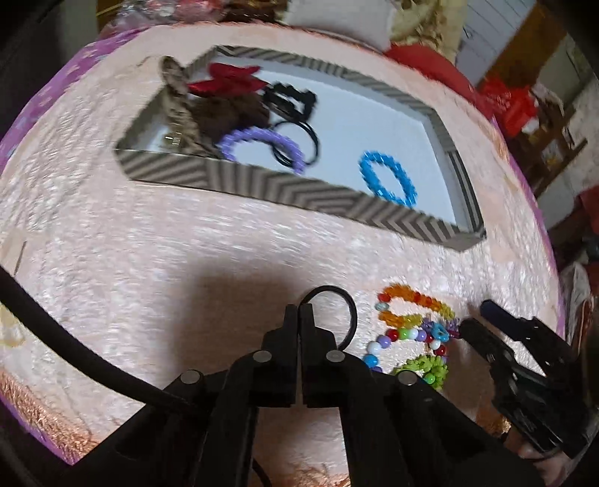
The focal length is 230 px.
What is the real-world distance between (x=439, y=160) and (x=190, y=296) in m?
0.313

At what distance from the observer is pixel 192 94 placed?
0.540 feet

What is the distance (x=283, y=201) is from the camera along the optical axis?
0.531 ft

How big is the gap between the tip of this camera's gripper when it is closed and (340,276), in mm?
43

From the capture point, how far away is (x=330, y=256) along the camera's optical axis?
16.1 centimetres

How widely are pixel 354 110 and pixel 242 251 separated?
224 mm

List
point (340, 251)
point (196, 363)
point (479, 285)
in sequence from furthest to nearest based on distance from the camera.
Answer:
1. point (479, 285)
2. point (340, 251)
3. point (196, 363)

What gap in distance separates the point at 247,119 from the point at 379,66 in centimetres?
41.8

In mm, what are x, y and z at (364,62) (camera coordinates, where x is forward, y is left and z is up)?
(355, -138, 404)

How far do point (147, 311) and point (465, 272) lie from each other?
10.81 inches

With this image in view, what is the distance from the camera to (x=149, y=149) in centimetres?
15.6

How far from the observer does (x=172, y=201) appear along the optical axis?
0.486 feet

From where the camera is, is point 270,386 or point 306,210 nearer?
point 270,386

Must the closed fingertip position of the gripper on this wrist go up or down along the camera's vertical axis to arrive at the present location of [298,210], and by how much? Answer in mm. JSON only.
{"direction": "up", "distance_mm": 65}

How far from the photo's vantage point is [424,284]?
0.173m

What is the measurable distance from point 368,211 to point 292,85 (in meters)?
0.204

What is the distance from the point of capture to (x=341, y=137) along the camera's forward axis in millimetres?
212

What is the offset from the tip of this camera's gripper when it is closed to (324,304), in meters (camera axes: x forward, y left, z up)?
(0.017, -0.016, 0.000)

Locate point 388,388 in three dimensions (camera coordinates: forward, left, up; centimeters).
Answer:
(6.3, -3.0, -4.6)

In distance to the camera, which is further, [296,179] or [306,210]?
[306,210]

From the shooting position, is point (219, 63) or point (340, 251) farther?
point (219, 63)

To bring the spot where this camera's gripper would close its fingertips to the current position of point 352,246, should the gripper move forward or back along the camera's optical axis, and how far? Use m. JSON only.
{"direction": "forward", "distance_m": 0.038}

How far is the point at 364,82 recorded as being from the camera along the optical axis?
9.61 inches

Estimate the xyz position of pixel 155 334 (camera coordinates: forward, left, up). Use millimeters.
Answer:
(114, 88, -51)

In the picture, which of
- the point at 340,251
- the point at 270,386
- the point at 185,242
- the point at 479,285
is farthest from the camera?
the point at 479,285

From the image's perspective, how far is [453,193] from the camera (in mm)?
218

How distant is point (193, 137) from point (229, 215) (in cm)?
7.2
